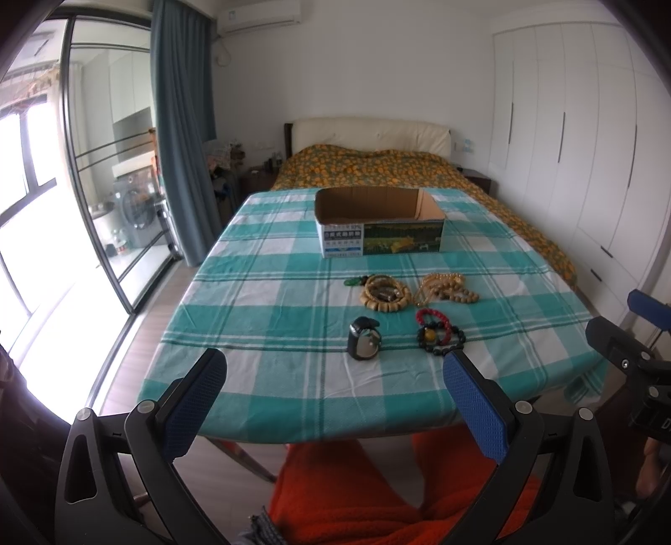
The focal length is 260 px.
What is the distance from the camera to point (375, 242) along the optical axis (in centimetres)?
54.3

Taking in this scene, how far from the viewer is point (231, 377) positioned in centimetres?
32.2

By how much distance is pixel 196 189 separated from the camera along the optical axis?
1.715 metres

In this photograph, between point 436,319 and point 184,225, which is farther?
point 184,225

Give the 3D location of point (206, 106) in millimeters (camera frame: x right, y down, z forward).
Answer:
(-1321, -1787, 2023)

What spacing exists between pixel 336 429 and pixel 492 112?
3.409 m

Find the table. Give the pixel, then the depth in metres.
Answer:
(260, 293), 0.470 metres

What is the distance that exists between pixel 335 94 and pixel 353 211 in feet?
7.236

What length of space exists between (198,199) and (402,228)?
70.07 inches

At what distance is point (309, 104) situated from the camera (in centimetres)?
219.9

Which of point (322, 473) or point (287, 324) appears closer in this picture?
point (322, 473)

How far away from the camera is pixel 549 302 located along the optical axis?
40.9 cm

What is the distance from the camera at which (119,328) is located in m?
1.298

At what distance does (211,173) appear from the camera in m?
2.043

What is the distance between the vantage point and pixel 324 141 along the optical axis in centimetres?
228.4

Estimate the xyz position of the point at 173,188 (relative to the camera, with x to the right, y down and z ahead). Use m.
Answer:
(-1.167, -0.659, 1.560)

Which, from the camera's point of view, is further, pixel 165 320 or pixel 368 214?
pixel 165 320

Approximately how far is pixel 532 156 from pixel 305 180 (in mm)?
2220
